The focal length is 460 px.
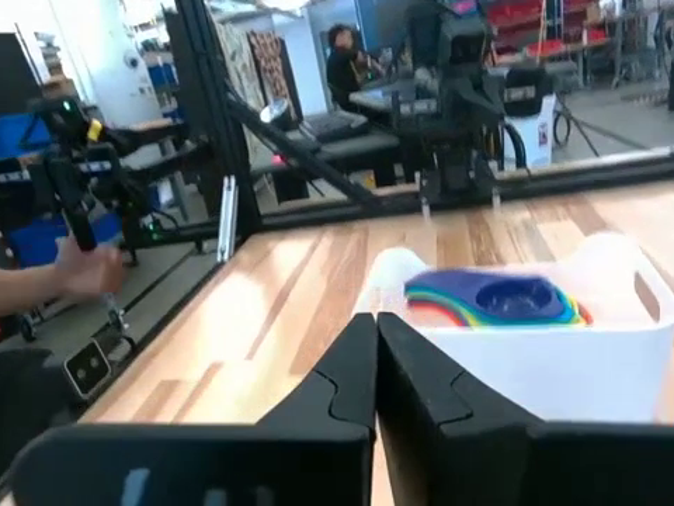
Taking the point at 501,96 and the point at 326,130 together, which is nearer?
the point at 501,96

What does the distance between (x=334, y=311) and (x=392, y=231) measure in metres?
0.23

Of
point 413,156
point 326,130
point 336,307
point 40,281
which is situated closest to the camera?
point 336,307

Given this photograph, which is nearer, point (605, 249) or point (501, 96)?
point (605, 249)

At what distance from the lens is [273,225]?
0.81 metres

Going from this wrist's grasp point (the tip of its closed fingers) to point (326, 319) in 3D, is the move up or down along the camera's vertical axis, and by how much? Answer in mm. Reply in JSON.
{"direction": "down", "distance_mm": 52}

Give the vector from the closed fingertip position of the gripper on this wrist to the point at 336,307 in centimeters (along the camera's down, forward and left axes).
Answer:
(4.1, 39.8, 1.0)

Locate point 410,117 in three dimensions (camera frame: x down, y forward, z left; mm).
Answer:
(-165, 553, -90)

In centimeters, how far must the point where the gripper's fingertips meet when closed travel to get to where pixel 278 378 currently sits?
31.4

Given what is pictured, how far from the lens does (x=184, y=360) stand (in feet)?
1.52

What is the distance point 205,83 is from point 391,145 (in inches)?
19.06

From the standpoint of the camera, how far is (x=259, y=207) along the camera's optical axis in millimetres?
812

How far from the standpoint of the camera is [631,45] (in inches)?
179.29

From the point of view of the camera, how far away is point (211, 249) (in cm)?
77.4

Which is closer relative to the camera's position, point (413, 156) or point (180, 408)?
point (180, 408)

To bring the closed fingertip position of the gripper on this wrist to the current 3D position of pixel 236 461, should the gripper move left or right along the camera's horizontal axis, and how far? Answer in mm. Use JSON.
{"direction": "left", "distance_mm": 17}

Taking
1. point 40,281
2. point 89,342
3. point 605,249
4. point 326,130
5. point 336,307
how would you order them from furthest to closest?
1. point 326,130
2. point 40,281
3. point 336,307
4. point 89,342
5. point 605,249

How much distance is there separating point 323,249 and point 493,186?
28.8 cm

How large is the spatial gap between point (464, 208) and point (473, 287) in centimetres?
41.6

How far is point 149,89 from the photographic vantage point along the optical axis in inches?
151.47

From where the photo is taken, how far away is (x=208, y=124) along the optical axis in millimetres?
745

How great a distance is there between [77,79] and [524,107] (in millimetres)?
4106

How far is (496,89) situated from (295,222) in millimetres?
393

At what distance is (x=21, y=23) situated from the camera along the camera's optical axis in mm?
3387

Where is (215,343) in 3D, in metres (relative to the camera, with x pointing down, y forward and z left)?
(0.098, 0.482, 0.131)

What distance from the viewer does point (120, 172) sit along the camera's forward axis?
2.582 ft

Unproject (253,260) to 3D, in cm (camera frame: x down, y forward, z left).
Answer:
(1.2, 69.2, 12.9)
